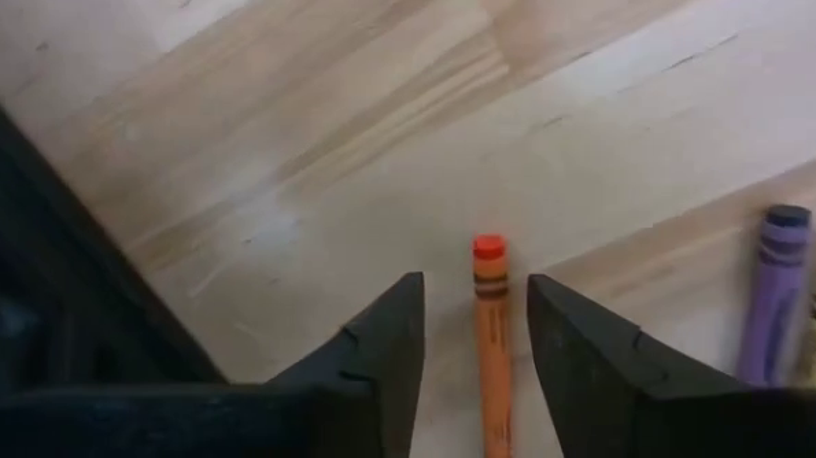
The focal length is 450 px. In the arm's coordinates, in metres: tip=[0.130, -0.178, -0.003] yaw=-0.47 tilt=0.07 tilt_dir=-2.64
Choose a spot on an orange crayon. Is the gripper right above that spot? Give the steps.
Orange crayon: at (490, 338)
Where the gripper would land: (478, 290)
Offset right in the image ≈ 0.003 m
Offset up in the image ≈ -0.013 m
Image right, in the arm's axes = (cos(yaw), sin(yaw)) = (cos(-0.47), sin(-0.47)) = (0.892, -0.453)
Image up, in the arm's axes = (-sin(yaw), cos(yaw)) = (0.453, 0.892)
Move = offset right × image right + offset up × image up = 0.003 × (0.892, -0.453) + (-0.013) × (0.453, 0.892) = (-0.003, -0.013) m
Target = tip + move = (0.130, -0.178) + (-0.003, -0.013) = (0.127, -0.191) m
Length of the move = √((-0.003)² + (-0.013)²) = 0.013 m
Lined up (within 0.02 m)? 0.013 < 0.02, so yes
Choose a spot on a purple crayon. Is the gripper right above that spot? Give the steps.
Purple crayon: at (774, 290)
Where the gripper would land: (478, 290)
Offset right in the image ≈ 0.069 m
Offset up in the image ≈ 0.004 m
Image right, in the arm's axes = (cos(yaw), sin(yaw)) = (cos(-0.47), sin(-0.47)) = (0.892, -0.453)
Image up, in the arm's axes = (-sin(yaw), cos(yaw)) = (0.453, 0.892)
Move = offset right × image right + offset up × image up = 0.069 × (0.892, -0.453) + 0.004 × (0.453, 0.892) = (0.063, -0.028) m
Target = tip + move = (0.130, -0.178) + (0.063, -0.028) = (0.193, -0.206) m
Length of the move = √(0.063² + (-0.028)²) = 0.069 m
Lined up (within 0.02 m)? 0.069 ≥ 0.02, so no
